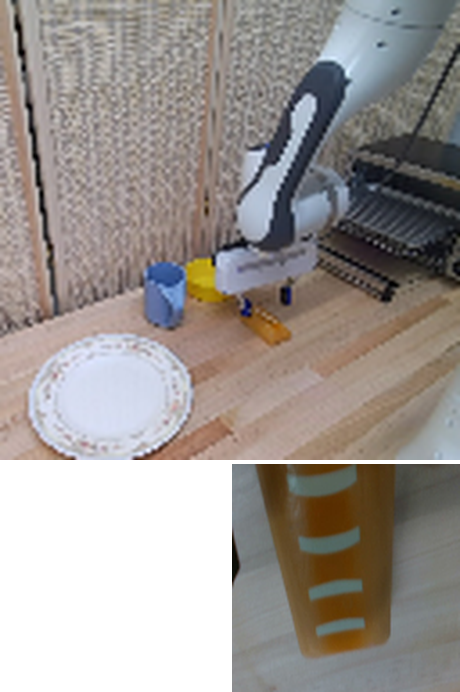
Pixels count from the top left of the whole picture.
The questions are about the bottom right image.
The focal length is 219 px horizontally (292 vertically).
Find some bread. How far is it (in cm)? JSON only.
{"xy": [330, 557], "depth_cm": 7.6}
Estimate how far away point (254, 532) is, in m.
0.098
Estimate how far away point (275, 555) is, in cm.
10.4
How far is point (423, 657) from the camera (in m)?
0.147
